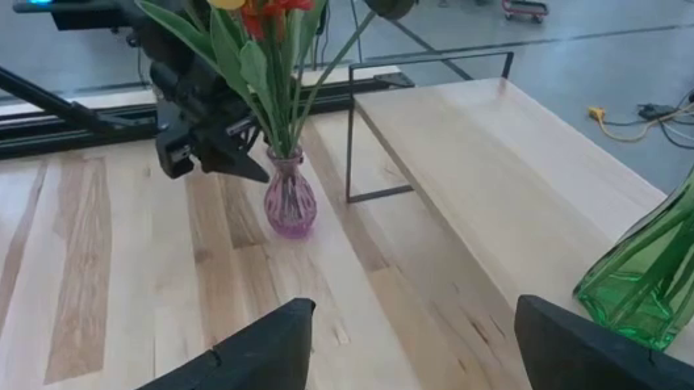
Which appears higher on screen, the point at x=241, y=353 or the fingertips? the fingertips
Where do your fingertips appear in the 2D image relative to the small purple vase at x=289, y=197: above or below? below
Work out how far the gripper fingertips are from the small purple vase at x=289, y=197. ~0.389 m
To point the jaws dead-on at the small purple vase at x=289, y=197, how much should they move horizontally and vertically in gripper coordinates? 0.106 m to the left / 0.069 m down
